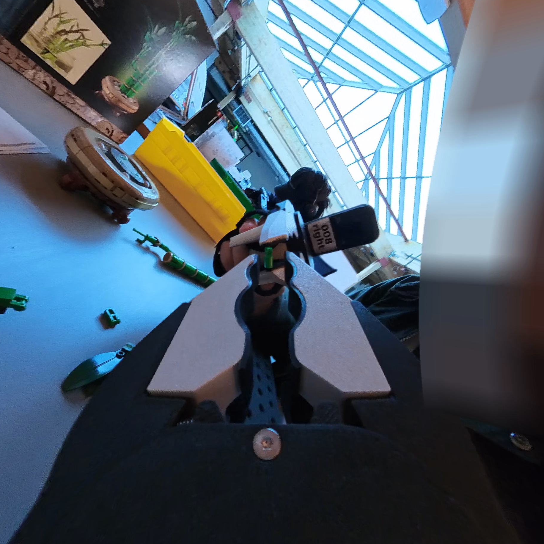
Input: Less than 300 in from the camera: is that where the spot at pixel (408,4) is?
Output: yes
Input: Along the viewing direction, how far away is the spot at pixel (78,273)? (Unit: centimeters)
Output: 19.6 cm
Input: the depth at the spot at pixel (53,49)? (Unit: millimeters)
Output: 333 mm
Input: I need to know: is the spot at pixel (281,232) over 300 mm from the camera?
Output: no
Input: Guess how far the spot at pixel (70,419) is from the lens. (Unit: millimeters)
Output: 128 mm
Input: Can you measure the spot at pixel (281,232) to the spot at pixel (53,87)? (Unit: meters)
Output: 0.448 m
